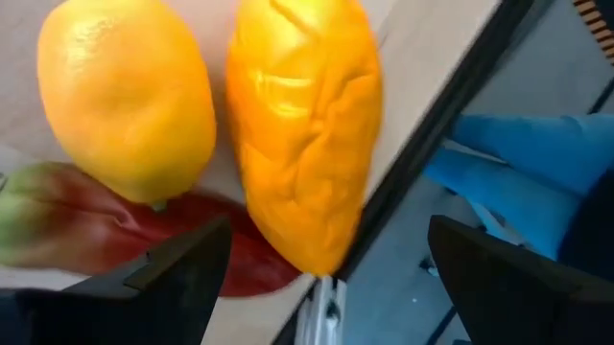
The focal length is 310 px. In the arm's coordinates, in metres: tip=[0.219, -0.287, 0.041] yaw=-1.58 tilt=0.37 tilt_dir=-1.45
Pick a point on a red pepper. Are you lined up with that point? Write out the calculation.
Red pepper: pixel (75, 229)
Where the gripper would land: (333, 225)
Error right in the image ≈ -0.085 m
Error up in the image ≈ 0.004 m
Image right, in the arm's axes = (cos(yaw), sin(yaw)) = (cos(-1.58), sin(-1.58)) = (-0.009, -1.000)
Image up, in the arm's axes = (-sin(yaw), cos(yaw)) = (1.000, -0.009)
Move = error right * image right + error up * image up = -0.085 * (-0.009, -1.000) + 0.004 * (1.000, -0.009) = (0.005, 0.085) m
Target = tip + move = (0.219, -0.287) + (0.005, 0.085) = (0.224, -0.202) m
Length of the move = sqrt(0.005^2 + 0.085^2) = 0.085 m
Lined up (within 0.02 m)? 0.085 >= 0.02, so no
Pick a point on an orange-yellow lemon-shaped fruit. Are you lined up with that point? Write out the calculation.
Orange-yellow lemon-shaped fruit: pixel (125, 81)
Where the gripper would land: (333, 225)
Error right in the image ≈ -0.060 m
Error up in the image ≈ 0.050 m
Image right, in the arm's axes = (cos(yaw), sin(yaw)) = (cos(-1.58), sin(-1.58)) = (-0.009, -1.000)
Image up, in the arm's axes = (-sin(yaw), cos(yaw)) = (1.000, -0.009)
Move = error right * image right + error up * image up = -0.060 * (-0.009, -1.000) + 0.050 * (1.000, -0.009) = (0.051, 0.060) m
Target = tip + move = (0.219, -0.287) + (0.051, 0.060) = (0.270, -0.227) m
Length of the move = sqrt(0.051^2 + 0.060^2) = 0.079 m
Lined up (within 0.02 m)? 0.079 >= 0.02, so no
